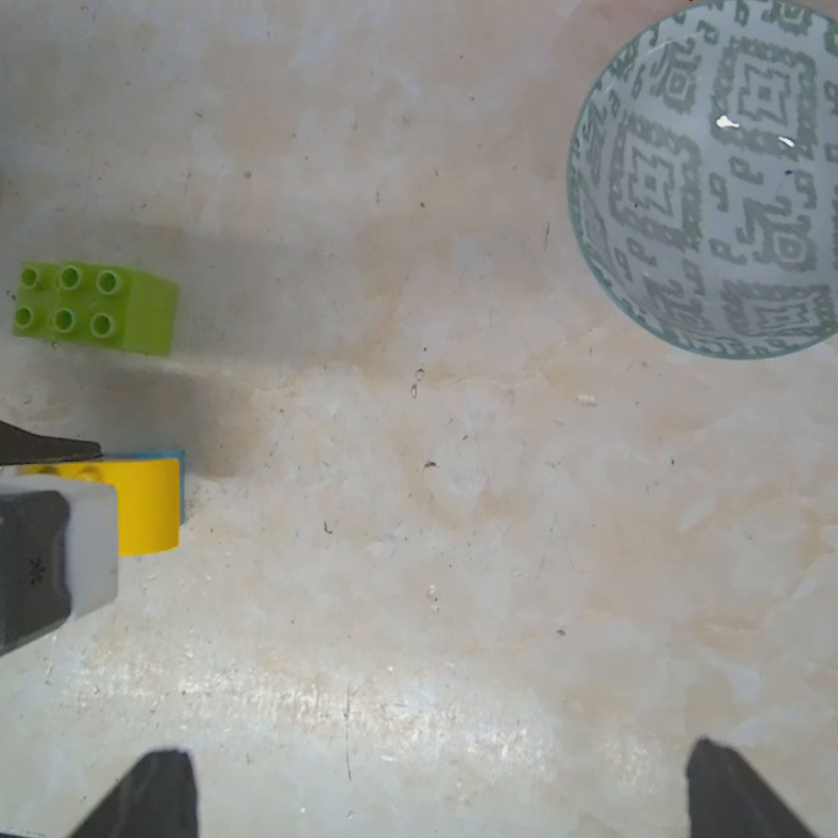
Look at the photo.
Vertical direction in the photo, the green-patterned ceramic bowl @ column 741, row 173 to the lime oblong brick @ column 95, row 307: down.
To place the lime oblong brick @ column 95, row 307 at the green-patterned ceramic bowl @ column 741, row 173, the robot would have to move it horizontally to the right in the image.
